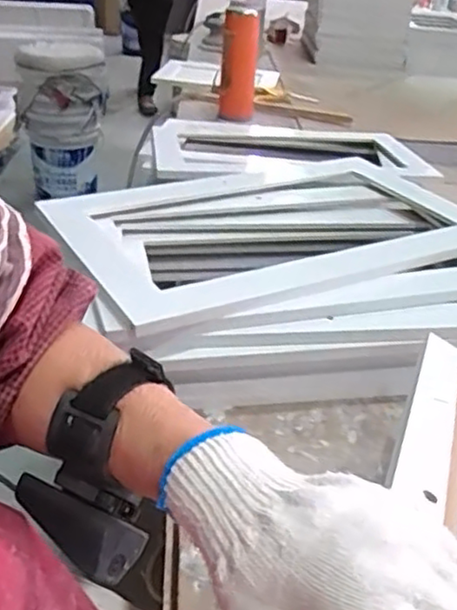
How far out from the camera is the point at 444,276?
641mm

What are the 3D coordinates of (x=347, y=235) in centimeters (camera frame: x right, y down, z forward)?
(13.3, -7.9, 75.8)

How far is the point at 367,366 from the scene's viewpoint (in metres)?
0.589

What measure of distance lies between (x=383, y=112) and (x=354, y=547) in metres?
1.507

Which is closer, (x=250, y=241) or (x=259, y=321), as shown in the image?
(x=259, y=321)

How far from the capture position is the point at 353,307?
589 millimetres

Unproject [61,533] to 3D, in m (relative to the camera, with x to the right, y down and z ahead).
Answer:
(-0.081, 0.111, 0.332)

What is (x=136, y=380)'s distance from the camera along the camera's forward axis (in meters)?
0.332

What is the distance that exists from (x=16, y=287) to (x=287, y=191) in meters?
0.528

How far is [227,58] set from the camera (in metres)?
1.338

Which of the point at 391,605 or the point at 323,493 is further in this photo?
the point at 323,493

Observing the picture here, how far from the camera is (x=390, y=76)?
1.900m

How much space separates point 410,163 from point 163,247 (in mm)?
526

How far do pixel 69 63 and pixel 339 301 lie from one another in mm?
2161

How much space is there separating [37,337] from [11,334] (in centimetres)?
1.4

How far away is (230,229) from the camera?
2.456 feet

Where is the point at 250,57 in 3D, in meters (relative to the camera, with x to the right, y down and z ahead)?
(0.043, -0.471, 1.291)

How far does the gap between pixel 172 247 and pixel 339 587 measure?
537 millimetres

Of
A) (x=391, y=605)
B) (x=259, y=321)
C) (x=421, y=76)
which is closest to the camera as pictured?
(x=391, y=605)

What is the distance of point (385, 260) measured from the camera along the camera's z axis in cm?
64.9

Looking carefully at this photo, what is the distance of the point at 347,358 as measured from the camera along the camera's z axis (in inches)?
22.82

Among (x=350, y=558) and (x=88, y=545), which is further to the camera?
(x=88, y=545)

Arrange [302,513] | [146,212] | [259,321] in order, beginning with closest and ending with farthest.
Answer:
[302,513] < [259,321] < [146,212]
